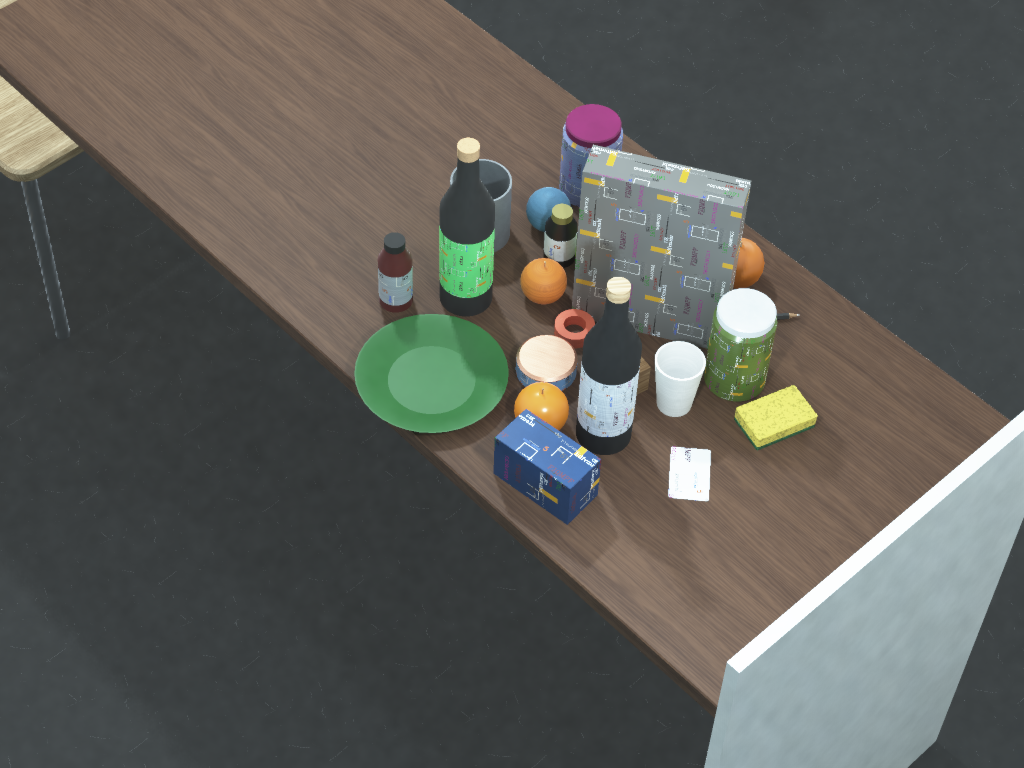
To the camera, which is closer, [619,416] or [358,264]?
[619,416]

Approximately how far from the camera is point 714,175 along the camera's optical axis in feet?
8.677

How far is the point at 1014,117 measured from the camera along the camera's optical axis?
4.366 m

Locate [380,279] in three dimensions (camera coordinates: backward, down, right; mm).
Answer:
(-2825, -147, -185)

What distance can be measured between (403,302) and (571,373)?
0.891 feet

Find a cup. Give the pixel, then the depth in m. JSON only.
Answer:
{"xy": [677, 376], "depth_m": 2.766}

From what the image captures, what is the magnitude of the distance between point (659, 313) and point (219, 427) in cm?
123.4

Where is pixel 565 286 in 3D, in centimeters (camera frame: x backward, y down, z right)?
(-285.8, -13.9, 7.6)

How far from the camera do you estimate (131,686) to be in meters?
3.413

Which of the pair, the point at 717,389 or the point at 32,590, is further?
the point at 32,590

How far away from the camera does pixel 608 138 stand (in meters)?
2.900

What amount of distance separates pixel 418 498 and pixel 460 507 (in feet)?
0.261

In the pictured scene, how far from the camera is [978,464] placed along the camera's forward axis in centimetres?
256.4

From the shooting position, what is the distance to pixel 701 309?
9.116 ft

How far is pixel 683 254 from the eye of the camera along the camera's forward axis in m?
2.706

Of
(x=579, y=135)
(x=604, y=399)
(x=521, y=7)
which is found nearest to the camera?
(x=604, y=399)

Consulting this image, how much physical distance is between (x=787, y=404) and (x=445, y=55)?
2.854 feet

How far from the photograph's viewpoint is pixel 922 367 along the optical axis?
2827mm

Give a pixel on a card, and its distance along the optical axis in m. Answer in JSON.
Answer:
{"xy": [689, 474], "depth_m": 2.696}
